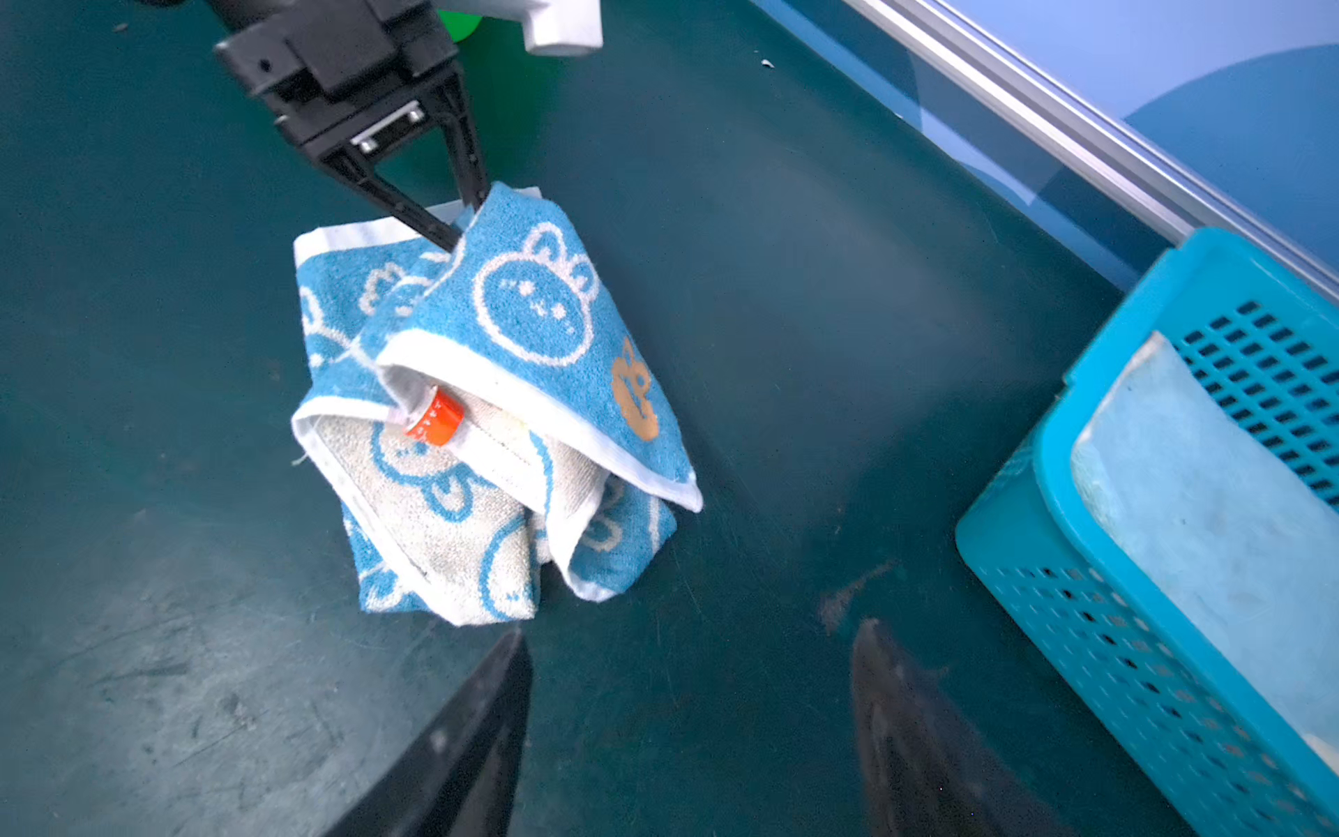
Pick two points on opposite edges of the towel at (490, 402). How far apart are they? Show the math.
Real size ≈ 14.5 cm
Opposite edges: (320, 470), (635, 345)
Size in pixels = sqrt((635 - 320)^2 + (470 - 345)^2) = 339 px
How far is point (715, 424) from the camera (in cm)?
27.5
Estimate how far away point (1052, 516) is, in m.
0.188
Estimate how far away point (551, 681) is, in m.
0.207
